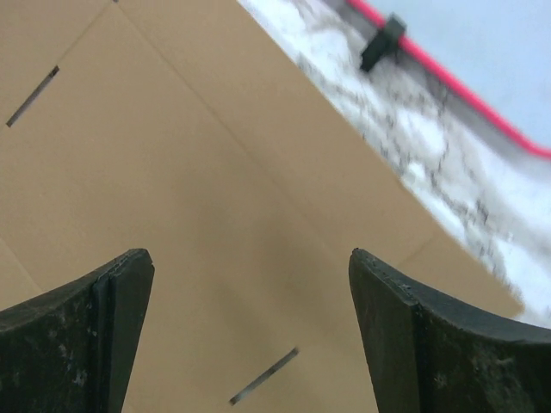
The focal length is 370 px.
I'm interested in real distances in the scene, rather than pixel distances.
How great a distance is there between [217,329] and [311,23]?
233 millimetres

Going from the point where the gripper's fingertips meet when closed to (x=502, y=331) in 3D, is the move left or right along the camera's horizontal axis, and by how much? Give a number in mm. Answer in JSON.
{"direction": "right", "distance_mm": 51}

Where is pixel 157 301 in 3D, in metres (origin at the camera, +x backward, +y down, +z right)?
(-0.267, 0.069, -0.086)

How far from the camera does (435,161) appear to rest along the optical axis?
26.6 centimetres

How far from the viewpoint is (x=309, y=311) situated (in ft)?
0.858

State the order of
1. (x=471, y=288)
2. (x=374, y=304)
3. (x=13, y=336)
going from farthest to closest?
(x=471, y=288) → (x=374, y=304) → (x=13, y=336)

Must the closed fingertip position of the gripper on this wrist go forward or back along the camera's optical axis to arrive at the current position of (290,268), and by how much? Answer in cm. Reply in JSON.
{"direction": "forward", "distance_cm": 11.6}

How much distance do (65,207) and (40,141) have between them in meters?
0.056

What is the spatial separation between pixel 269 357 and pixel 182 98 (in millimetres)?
199

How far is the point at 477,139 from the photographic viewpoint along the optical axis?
266 mm

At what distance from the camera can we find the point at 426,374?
0.079 meters

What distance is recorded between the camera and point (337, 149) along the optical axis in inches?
10.62

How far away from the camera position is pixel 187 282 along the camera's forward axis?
26.7 cm

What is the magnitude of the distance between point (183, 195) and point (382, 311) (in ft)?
0.639

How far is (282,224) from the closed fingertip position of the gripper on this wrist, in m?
0.120

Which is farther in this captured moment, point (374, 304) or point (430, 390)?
point (374, 304)

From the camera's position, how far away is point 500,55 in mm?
220

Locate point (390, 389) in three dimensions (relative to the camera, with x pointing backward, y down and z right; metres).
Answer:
(-0.102, 0.050, 0.031)

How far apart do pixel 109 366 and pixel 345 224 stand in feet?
0.623

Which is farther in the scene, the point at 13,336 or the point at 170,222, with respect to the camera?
the point at 170,222

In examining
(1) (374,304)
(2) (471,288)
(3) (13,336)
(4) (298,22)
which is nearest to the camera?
(3) (13,336)

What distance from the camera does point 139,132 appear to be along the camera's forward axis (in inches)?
10.91

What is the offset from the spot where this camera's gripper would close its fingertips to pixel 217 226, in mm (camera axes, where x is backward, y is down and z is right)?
(-120, -5, -32)

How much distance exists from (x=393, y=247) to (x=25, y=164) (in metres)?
0.282

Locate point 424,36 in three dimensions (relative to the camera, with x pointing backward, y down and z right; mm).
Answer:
(-237, -107, 93)

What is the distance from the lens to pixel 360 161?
0.268 meters

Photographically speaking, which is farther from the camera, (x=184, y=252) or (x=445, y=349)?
(x=184, y=252)
